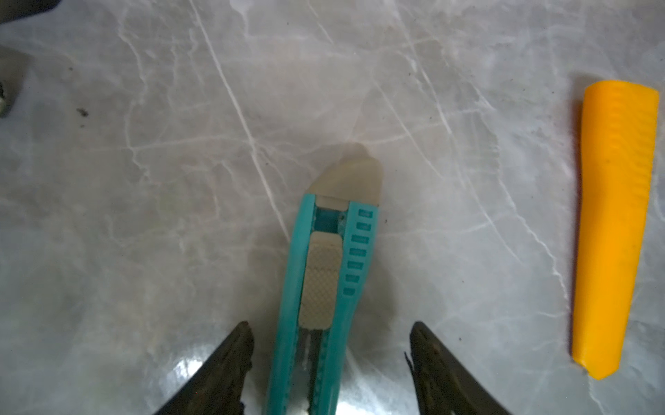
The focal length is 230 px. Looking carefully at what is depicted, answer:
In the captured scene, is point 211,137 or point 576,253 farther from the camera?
point 576,253

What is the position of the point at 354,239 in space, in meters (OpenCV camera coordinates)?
(0.010, 0.013, 0.096)

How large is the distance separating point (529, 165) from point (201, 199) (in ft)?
0.54

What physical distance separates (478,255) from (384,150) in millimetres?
68

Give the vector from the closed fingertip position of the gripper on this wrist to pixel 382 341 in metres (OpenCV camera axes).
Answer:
(0.024, 0.008, 0.011)

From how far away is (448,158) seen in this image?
11.8 cm

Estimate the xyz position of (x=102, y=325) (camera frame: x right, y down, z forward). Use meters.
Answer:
(-0.090, 0.044, 0.091)

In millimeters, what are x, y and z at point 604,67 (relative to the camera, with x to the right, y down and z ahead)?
(161, -76, 137)

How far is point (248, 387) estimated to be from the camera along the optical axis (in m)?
0.10

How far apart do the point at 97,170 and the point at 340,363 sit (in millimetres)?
123

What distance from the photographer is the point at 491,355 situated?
114 mm

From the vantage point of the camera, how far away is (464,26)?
12.5 centimetres

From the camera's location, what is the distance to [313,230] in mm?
94

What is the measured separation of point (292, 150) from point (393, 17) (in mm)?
84

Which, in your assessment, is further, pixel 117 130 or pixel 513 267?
pixel 513 267

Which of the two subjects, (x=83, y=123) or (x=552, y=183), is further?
(x=552, y=183)

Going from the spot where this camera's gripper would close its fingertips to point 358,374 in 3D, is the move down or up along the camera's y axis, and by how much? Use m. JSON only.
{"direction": "down", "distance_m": 0.021}

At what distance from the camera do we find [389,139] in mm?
114

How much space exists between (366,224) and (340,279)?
0.077ft

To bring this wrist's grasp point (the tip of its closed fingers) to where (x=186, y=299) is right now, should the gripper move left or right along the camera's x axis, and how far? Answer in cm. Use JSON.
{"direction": "left", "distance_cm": 6.0}

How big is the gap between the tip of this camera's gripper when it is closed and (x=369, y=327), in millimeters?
21

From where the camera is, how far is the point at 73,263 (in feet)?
0.30

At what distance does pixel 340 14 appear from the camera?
0.378ft

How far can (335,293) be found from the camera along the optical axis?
3.59 inches

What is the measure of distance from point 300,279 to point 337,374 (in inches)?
1.53
